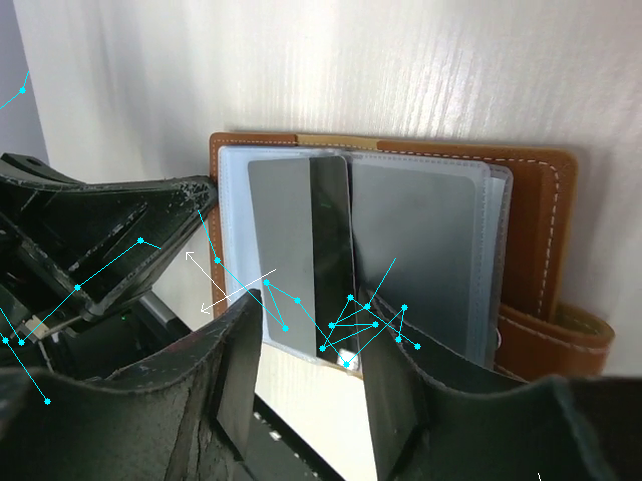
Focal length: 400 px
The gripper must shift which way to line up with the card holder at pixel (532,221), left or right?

Right.

